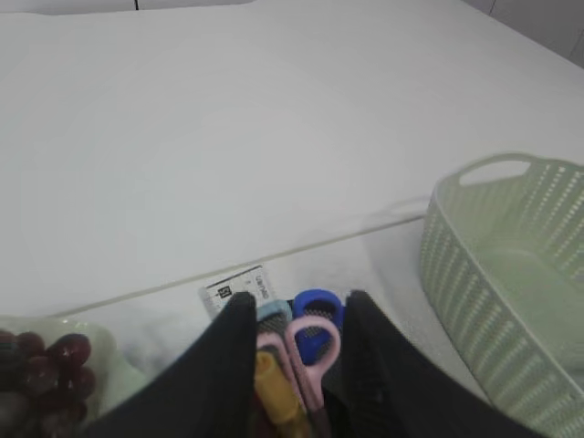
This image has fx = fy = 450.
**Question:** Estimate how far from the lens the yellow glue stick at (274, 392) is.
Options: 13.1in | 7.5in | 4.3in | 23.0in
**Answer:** 7.5in

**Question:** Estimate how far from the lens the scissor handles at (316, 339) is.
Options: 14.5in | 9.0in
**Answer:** 9.0in

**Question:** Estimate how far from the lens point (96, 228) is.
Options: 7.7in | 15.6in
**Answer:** 15.6in

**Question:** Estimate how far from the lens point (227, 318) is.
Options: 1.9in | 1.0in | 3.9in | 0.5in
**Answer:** 3.9in

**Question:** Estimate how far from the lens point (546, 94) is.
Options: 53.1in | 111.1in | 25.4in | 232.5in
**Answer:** 25.4in

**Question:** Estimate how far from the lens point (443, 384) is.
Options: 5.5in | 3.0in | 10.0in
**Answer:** 3.0in

